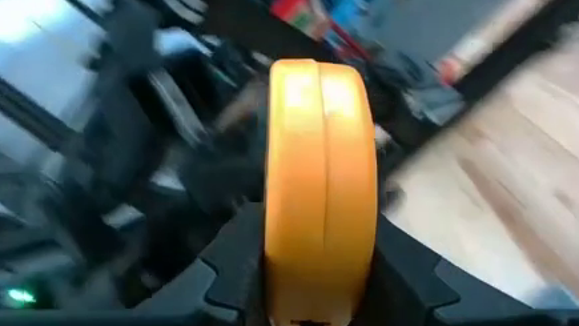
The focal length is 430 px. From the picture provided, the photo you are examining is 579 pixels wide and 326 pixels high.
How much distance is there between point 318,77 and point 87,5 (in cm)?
255.7

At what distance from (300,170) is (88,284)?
15.5 cm

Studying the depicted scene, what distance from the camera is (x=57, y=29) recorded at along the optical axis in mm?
3454

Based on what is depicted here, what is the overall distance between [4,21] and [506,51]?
150.82 inches

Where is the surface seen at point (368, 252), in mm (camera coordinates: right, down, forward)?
(14, 16, 80)

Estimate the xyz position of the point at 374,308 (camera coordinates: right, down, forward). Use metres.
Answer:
(0.016, 0.028, 0.084)

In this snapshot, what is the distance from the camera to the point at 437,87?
24.24 inches

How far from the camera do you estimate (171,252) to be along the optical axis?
206mm

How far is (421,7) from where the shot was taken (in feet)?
10.849

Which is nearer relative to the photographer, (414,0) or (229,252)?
(229,252)

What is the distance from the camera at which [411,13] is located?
11.076 feet

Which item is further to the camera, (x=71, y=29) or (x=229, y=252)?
(x=71, y=29)

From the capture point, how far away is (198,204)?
193 mm

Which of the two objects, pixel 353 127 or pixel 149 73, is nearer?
pixel 353 127

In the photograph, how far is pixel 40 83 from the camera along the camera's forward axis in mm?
3423

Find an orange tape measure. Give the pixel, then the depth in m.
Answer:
(318, 202), 0.078 m

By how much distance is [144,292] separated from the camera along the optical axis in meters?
0.190

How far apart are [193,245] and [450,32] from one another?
109.43 inches
